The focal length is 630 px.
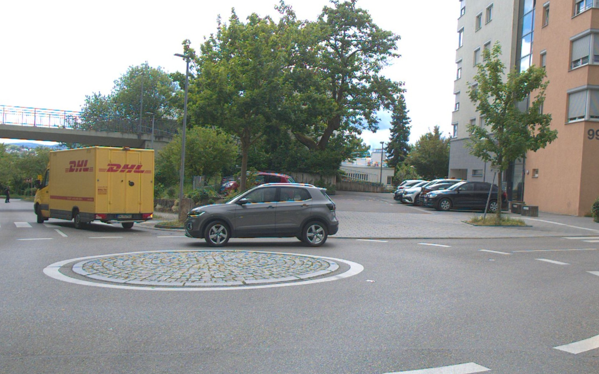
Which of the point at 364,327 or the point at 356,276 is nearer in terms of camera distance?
the point at 364,327

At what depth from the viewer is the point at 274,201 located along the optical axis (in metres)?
16.8

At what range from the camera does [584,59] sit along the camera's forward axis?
33.1 meters

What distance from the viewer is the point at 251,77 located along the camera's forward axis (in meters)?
30.6

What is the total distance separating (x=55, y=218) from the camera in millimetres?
23513

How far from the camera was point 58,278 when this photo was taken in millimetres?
10138

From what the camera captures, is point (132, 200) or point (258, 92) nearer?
point (132, 200)

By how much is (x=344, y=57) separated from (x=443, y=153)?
44.9ft

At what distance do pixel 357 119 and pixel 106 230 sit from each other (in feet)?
104

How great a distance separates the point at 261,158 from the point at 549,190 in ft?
75.5

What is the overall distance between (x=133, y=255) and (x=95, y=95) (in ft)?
150

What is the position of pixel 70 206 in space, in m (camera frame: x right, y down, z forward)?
(-8.08, 0.66, 22.21)

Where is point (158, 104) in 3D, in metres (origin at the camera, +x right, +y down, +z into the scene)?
(-12.60, -7.01, 56.40)

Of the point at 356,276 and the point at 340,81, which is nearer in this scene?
the point at 356,276

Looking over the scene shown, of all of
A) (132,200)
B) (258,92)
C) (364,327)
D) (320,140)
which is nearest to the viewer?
(364,327)

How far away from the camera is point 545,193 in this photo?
36636 mm

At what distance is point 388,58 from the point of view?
172 feet

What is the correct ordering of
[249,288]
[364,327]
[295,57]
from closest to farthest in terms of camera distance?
1. [364,327]
2. [249,288]
3. [295,57]

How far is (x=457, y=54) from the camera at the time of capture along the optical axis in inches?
2283

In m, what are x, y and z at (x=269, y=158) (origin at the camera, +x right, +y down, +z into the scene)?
(-2.42, -2.14, 50.29)

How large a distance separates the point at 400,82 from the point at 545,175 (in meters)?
18.3

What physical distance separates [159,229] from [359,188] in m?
36.1

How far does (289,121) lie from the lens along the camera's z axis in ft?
90.5
